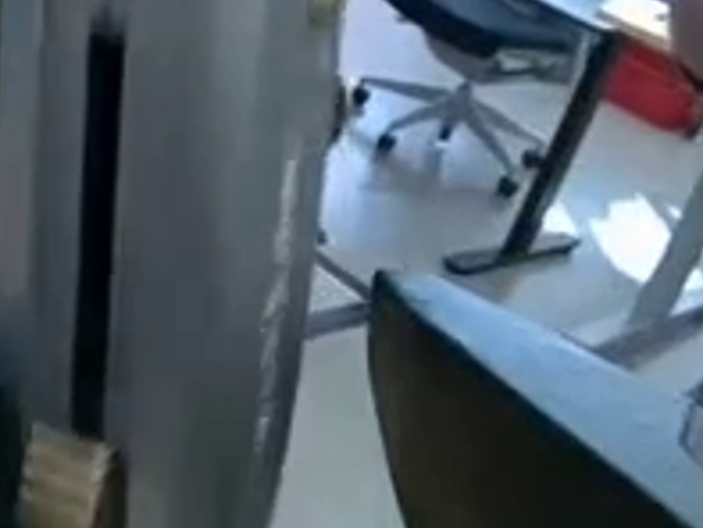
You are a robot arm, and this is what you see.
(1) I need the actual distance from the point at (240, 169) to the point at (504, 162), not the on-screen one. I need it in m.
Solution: 3.829
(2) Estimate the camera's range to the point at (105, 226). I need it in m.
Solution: 0.083
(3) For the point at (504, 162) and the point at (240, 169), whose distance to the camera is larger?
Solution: point at (504, 162)
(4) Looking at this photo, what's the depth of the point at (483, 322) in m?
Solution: 0.097
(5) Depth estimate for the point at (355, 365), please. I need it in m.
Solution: 2.741
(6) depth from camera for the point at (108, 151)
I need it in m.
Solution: 0.081
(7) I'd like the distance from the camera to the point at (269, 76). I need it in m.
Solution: 0.083
